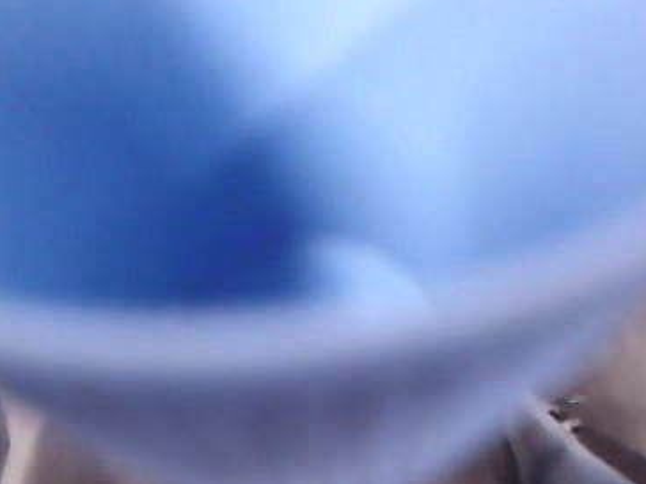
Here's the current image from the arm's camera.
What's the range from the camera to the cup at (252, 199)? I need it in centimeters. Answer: The cup at (252, 199) sits about 12.3 cm away.
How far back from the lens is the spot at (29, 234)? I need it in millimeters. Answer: Approximately 97 mm.
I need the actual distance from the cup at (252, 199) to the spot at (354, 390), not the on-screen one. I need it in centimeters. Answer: They're about 4.3 cm apart.
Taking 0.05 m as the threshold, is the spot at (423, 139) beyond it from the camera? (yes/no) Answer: Yes.
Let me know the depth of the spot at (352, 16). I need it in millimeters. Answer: I'd estimate 96 mm.
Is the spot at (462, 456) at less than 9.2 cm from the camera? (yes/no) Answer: No.
